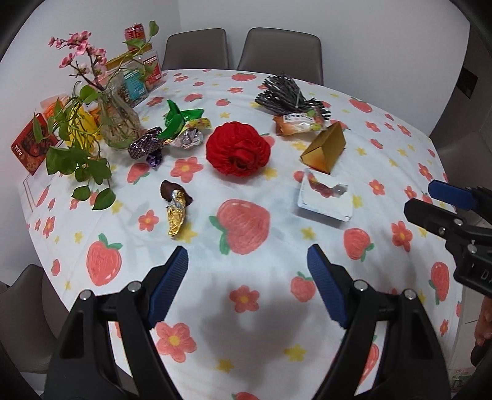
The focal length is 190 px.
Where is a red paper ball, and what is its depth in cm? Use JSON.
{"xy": [238, 149], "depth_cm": 23.3}
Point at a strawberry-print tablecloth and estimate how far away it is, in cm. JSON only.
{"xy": [246, 308], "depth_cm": 19.1}
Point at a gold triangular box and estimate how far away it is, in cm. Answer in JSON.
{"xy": [324, 149], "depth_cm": 26.4}
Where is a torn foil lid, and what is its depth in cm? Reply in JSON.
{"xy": [323, 190], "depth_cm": 24.5}
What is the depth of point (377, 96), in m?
0.77
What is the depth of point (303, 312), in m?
0.18
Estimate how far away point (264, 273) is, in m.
0.21
